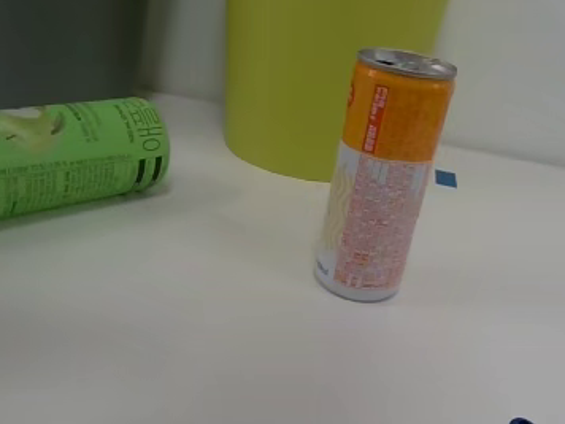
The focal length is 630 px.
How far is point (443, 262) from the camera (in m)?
0.423
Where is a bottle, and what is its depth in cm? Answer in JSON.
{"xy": [32, 162], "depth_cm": 36.5}
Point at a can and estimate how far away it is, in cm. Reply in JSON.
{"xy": [381, 178], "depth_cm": 32.2}
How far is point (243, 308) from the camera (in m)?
0.341
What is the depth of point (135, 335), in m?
0.307
